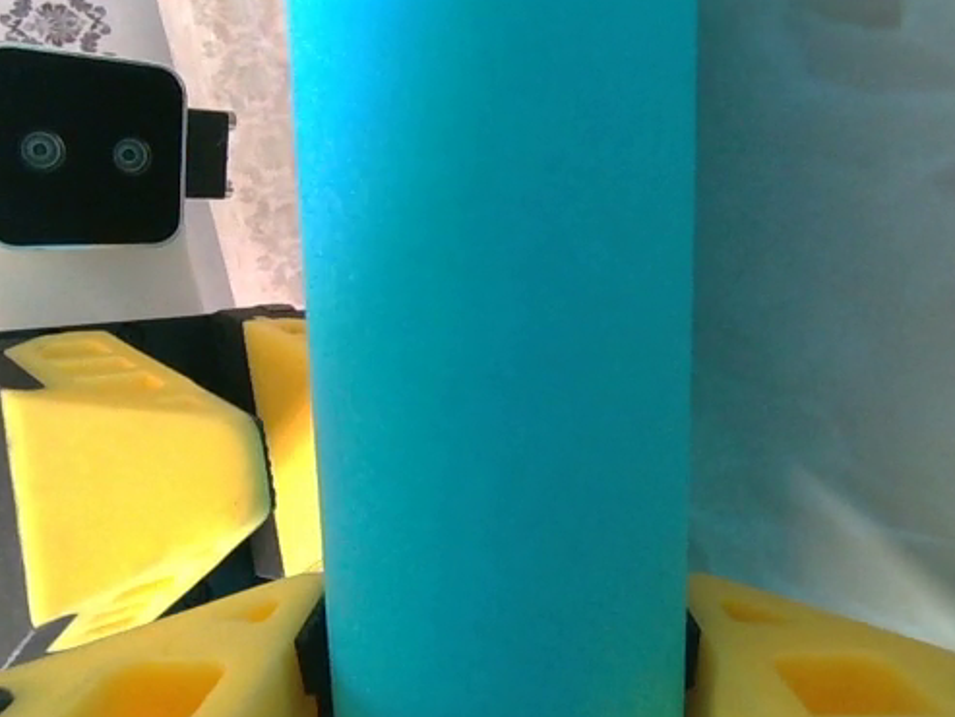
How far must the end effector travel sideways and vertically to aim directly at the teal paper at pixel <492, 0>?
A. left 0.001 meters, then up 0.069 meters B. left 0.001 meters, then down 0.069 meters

A

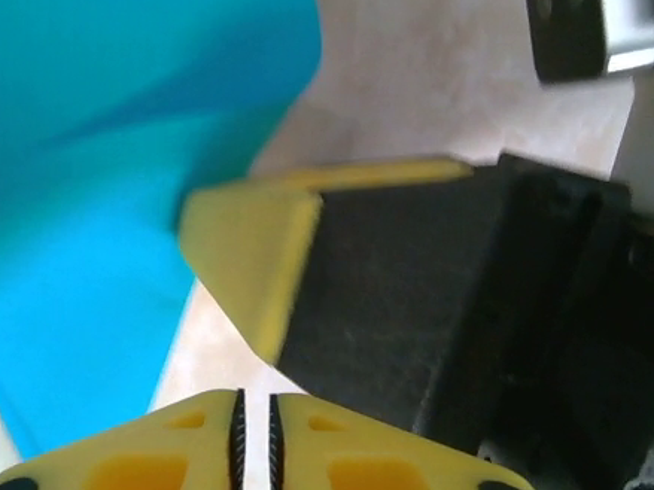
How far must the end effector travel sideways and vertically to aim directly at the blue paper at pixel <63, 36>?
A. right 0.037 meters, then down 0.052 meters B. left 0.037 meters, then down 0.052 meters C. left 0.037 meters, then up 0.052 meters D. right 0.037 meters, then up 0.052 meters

C

